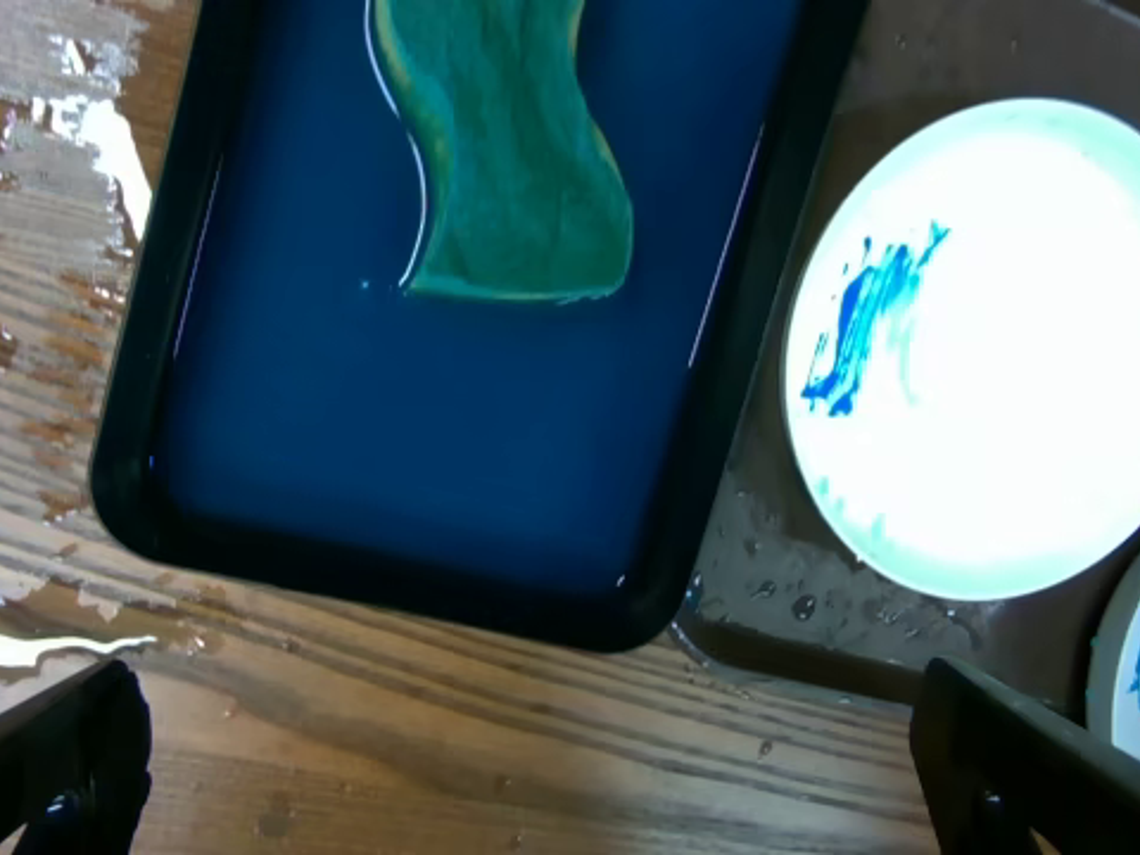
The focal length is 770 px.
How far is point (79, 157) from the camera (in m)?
0.238
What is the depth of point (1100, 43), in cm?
29.1
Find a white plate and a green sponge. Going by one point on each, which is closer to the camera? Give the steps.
White plate: pixel (996, 426), depth: about 30.7 cm
Green sponge: pixel (526, 200), depth: about 23.4 cm
Compare the depths: 23.4 < 30.7
Closer: green sponge
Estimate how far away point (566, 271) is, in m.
0.240
